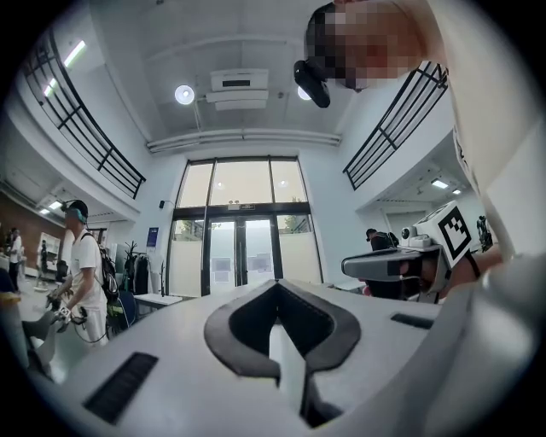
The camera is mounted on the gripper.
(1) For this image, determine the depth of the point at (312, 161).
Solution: 3.69 metres
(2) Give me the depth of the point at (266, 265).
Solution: 2.78 metres
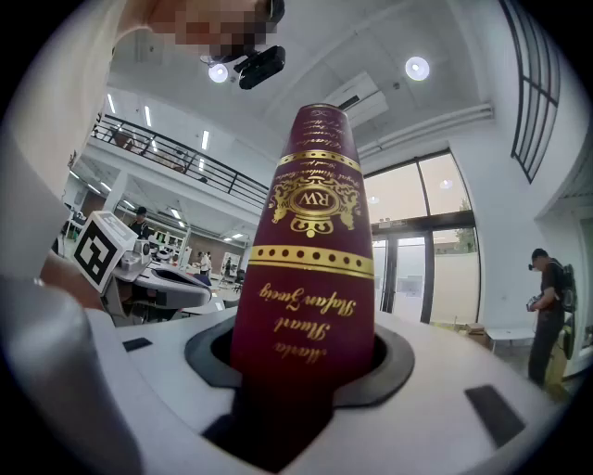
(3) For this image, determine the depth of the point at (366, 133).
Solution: 3.69 metres
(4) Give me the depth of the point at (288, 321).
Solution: 0.06 metres
